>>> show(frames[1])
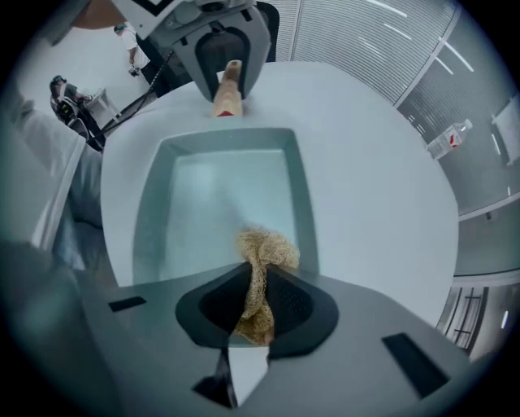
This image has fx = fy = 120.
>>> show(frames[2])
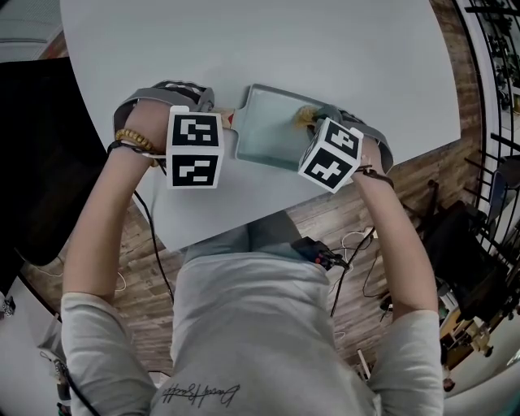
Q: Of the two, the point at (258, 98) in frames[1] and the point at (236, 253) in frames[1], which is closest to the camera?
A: Should be the point at (236, 253) in frames[1].
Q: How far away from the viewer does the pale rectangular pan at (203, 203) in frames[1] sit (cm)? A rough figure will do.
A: I'd estimate 13 centimetres.
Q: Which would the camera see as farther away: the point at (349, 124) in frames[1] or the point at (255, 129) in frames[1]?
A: It would be the point at (349, 124) in frames[1].
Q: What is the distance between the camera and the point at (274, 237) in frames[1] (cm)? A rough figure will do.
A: I'd estimate 12 centimetres.
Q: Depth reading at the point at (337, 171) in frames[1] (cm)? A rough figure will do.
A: Close to 14 centimetres.
